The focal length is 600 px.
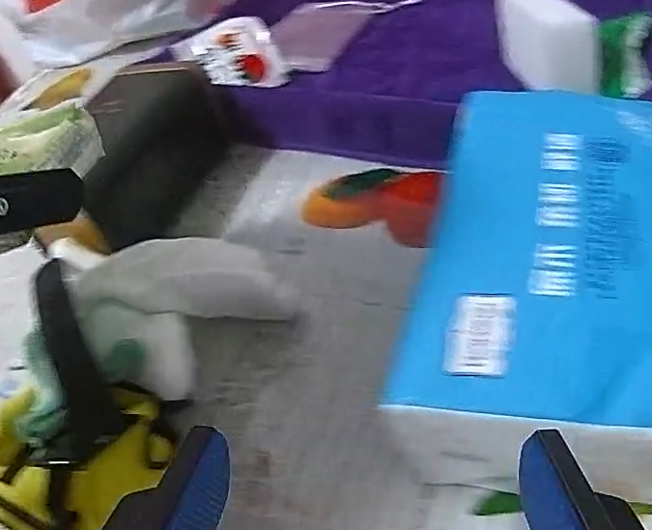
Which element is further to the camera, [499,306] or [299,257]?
[299,257]

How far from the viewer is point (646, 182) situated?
0.19 meters

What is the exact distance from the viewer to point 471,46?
37.9 cm

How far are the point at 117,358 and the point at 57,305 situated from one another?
0.177 ft

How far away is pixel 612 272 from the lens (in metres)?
0.17

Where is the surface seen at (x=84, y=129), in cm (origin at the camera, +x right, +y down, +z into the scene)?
(-10.1, -5.6, 22.9)

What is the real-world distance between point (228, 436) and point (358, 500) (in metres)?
0.06

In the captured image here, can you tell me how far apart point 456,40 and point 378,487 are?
0.31m

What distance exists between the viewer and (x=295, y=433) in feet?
0.74

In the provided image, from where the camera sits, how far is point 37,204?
178 mm

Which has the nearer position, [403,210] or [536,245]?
[536,245]

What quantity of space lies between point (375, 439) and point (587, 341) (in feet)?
0.30

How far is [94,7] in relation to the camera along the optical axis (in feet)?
1.61

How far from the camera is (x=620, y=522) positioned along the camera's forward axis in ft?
0.26

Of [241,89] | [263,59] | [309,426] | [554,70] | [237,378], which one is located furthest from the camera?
[263,59]

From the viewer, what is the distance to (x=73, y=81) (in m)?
0.54

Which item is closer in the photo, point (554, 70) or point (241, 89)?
point (554, 70)

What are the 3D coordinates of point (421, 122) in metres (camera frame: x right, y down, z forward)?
(0.048, -0.073, 0.293)

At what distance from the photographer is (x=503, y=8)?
32.6 cm

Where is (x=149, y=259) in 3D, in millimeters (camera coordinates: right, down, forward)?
(-79, -3, 258)

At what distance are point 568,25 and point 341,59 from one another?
177 millimetres

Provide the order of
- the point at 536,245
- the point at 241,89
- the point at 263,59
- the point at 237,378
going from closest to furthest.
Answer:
the point at 536,245, the point at 237,378, the point at 241,89, the point at 263,59

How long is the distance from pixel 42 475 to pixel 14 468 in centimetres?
2.0
